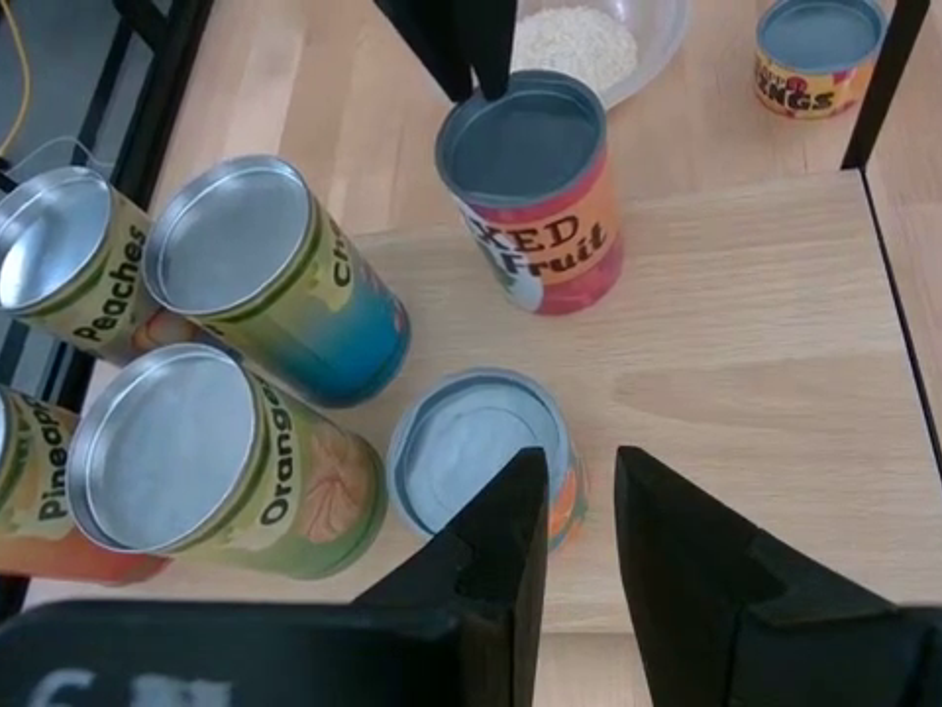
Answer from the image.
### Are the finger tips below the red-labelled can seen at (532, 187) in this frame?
Yes.

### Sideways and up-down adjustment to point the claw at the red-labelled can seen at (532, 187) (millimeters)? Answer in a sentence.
The offset is 5 millimetres to the left and 35 millimetres up.

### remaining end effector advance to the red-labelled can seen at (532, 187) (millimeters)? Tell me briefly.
142 millimetres or so.

